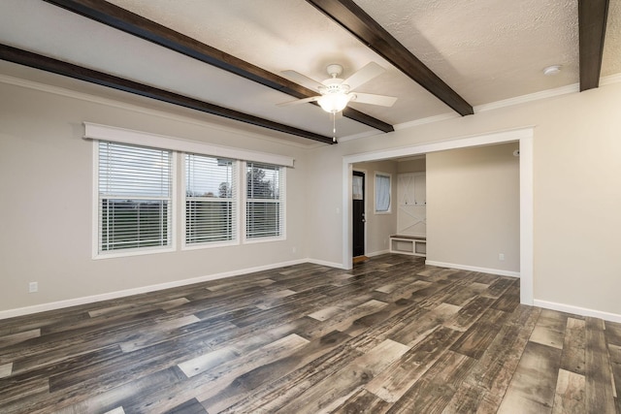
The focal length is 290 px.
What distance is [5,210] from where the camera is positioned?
3.18 m

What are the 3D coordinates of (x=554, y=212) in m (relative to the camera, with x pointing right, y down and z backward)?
(2.97, 0.07, -3.49)

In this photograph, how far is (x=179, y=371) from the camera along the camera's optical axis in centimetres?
219

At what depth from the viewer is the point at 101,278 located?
3.79m

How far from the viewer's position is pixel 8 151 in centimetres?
321

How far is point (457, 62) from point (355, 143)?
2.84 metres

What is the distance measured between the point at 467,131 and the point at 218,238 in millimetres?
4323

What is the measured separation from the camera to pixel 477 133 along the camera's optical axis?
406 centimetres

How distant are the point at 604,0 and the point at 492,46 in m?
0.78

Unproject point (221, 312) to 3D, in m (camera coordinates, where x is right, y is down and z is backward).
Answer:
(-1.05, 1.25, -3.40)

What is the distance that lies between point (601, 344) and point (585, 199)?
5.25 ft

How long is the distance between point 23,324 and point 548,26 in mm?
5635

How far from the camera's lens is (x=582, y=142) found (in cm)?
331

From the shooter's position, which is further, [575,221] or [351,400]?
[575,221]

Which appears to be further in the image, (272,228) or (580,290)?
(272,228)

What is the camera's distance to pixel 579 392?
6.36 feet

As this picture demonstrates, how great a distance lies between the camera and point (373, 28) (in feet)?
7.07

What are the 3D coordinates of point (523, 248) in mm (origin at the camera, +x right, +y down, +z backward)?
(2745, 538, -3701)

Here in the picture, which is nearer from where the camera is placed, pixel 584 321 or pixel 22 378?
pixel 22 378

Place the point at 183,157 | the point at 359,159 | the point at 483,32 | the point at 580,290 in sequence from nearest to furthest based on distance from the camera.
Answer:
the point at 483,32 → the point at 580,290 → the point at 183,157 → the point at 359,159

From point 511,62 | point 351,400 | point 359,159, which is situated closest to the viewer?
point 351,400

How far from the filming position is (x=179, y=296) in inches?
158

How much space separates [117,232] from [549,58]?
541 cm
